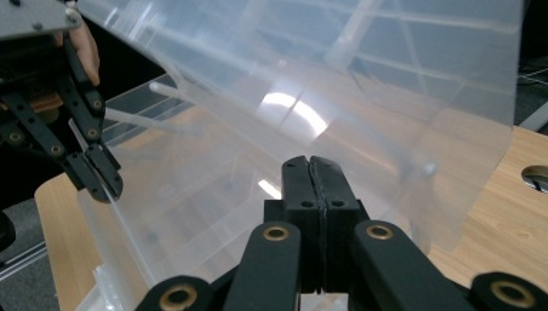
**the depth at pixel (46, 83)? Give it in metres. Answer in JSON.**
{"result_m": 0.218}

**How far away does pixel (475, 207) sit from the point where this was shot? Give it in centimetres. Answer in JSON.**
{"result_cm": 34.9}

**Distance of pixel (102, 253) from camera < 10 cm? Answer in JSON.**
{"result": false}

